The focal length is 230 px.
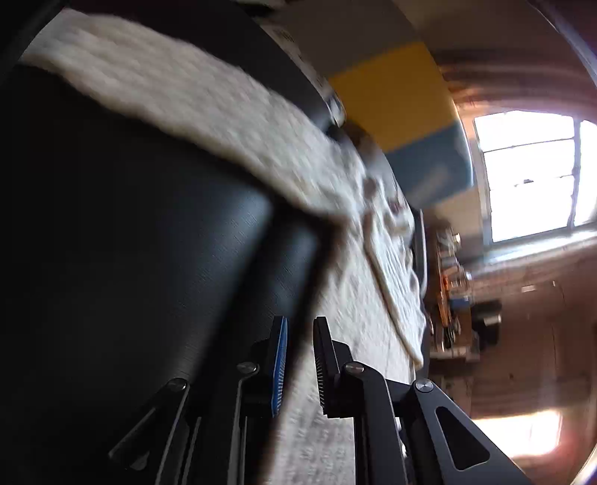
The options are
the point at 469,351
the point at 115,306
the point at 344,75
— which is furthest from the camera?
the point at 469,351

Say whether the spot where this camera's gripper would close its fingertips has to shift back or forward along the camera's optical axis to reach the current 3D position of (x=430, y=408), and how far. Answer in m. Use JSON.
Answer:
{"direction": "back", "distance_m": 0.083}

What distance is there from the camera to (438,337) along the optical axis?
1.417 metres

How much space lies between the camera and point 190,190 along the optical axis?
5.26 inches

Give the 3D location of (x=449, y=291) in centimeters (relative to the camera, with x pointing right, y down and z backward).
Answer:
(101.5, 19.6, -128.1)

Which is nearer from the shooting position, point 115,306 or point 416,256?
point 115,306

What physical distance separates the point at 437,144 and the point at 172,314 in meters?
0.962

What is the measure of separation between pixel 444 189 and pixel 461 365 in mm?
2173

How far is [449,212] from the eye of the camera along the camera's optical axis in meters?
1.128

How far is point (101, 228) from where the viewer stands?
8.8cm

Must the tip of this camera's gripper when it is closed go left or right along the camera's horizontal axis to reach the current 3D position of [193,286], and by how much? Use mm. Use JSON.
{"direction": "left", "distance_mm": 61}

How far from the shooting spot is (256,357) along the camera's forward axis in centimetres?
8.0

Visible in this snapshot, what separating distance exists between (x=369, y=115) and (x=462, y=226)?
0.984 metres

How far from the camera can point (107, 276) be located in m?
0.089

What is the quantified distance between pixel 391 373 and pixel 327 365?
12.34 inches

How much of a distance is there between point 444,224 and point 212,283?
57.35 inches

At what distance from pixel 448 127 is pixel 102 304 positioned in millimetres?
1008

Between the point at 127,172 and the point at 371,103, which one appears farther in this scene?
the point at 371,103

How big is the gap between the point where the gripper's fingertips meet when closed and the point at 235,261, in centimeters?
5.7

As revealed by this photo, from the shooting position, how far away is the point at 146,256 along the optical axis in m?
0.108

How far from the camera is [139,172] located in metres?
0.108

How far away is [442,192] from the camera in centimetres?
83.3

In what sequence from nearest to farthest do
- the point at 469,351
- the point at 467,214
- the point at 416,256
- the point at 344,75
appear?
the point at 344,75
the point at 416,256
the point at 467,214
the point at 469,351

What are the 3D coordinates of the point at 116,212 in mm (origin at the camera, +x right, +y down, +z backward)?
(-100, -27, -96)

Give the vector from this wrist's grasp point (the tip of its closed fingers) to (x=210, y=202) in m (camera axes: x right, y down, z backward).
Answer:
(-0.059, -0.075, -0.014)

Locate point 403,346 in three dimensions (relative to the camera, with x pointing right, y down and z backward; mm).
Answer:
(204, 163, -387)

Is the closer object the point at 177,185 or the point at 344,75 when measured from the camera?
the point at 177,185
